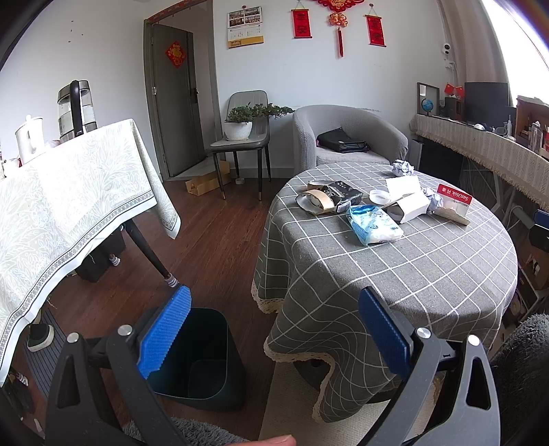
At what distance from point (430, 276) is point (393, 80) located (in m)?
1.846

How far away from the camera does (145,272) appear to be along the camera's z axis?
0.957 meters

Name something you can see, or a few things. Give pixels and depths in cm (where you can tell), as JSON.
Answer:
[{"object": "dark teal bin", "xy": [201, 357], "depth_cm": 56.9}, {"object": "pale leaf-patterned cloth", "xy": [69, 202]}]

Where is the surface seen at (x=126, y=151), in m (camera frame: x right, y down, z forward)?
(-0.416, -0.215, 0.467)

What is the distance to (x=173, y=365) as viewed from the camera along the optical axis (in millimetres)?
462

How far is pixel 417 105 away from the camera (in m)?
1.270

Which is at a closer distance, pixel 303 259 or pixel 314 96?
pixel 303 259

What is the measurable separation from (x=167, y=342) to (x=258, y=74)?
6.304 ft

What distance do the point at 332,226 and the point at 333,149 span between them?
47.55 inches

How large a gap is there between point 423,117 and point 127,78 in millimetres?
2728

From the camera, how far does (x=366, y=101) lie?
1.394 m

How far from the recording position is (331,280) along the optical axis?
0.205 metres

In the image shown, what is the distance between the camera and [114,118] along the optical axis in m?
1.360

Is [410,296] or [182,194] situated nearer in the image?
[410,296]

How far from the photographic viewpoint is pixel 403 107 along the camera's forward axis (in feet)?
4.359

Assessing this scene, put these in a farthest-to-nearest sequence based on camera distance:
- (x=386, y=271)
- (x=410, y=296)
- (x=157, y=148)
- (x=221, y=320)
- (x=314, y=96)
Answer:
(x=157, y=148) > (x=314, y=96) > (x=221, y=320) > (x=386, y=271) > (x=410, y=296)

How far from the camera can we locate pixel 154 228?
133.2 centimetres

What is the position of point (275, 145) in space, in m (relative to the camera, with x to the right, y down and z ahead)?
(0.026, -0.710, 1.730)
